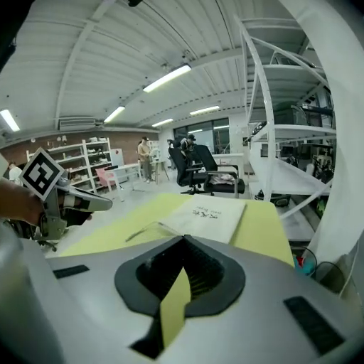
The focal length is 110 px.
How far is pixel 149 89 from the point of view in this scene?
1959 millimetres

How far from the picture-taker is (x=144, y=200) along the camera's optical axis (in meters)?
2.334

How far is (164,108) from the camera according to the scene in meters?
3.954

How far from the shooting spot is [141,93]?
2.338 meters

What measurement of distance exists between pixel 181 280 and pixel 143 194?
2.743 m

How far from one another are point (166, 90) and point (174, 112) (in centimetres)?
137.0

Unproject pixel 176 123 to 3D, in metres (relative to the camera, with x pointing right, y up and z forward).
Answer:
(-0.273, 2.911, 4.951)

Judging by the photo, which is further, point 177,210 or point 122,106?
point 122,106

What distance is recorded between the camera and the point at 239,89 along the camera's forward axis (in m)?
2.651

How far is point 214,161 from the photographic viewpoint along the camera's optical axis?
1572 millimetres

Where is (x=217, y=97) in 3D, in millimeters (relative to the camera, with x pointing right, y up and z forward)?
(1235, 3011, 3156)

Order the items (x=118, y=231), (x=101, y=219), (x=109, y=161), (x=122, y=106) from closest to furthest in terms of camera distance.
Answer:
(x=118, y=231) < (x=101, y=219) < (x=122, y=106) < (x=109, y=161)

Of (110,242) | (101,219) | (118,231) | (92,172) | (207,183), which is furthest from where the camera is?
(92,172)

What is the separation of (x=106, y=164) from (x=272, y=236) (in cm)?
493.7

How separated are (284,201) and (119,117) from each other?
5608mm

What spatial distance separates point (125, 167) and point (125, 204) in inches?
32.08

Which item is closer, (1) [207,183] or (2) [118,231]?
(2) [118,231]

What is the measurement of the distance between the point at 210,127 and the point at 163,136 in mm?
2401

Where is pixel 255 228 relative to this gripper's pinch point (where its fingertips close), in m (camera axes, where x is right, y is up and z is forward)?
(0.229, -0.088, 0.167)

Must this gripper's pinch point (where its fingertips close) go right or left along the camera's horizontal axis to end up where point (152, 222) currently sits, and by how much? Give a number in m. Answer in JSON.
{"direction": "left", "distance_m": 0.112}

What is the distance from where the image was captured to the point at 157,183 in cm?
354.3

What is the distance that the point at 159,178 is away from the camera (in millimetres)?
4219

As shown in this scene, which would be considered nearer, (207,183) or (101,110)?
(207,183)

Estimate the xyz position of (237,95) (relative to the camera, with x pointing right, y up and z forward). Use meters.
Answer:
(1.858, 2.962, 2.841)

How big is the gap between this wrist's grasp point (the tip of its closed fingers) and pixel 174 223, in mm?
259

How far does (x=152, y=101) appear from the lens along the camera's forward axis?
126.10 inches

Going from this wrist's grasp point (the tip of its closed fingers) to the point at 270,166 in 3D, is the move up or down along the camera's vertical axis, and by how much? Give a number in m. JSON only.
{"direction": "up", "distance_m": 0.153}
